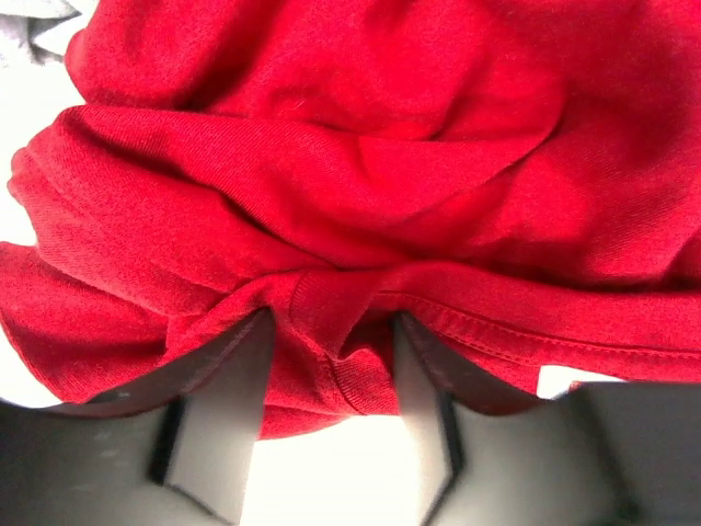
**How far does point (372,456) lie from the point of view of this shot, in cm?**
about 21.3 centimetres

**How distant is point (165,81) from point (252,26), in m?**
about 0.024 metres

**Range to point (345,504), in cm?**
about 24.4 centimetres

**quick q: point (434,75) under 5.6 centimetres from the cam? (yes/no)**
no

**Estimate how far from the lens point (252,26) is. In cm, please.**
about 9.6 centimetres

